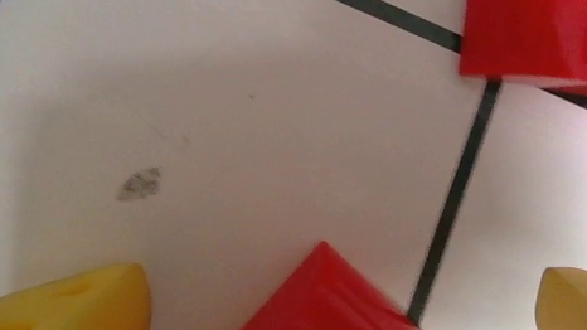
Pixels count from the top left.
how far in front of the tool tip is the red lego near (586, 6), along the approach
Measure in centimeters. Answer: 2.6 centimeters.
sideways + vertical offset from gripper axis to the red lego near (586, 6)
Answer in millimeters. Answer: Right 47 millimeters, up 48 millimeters.
